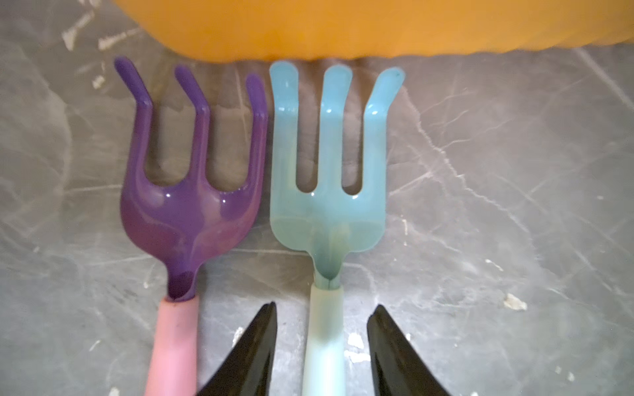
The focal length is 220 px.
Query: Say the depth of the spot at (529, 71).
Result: The spot at (529, 71) sits about 14.2 centimetres away.
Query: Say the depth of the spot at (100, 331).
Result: The spot at (100, 331) sits about 12.1 centimetres away.
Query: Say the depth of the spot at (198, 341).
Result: The spot at (198, 341) sits about 12.5 centimetres away.
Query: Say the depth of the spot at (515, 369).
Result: The spot at (515, 369) sits about 13.8 centimetres away.
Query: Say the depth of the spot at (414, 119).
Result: The spot at (414, 119) sits about 13.6 centimetres away.
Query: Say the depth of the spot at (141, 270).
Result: The spot at (141, 270) sits about 12.3 centimetres away.
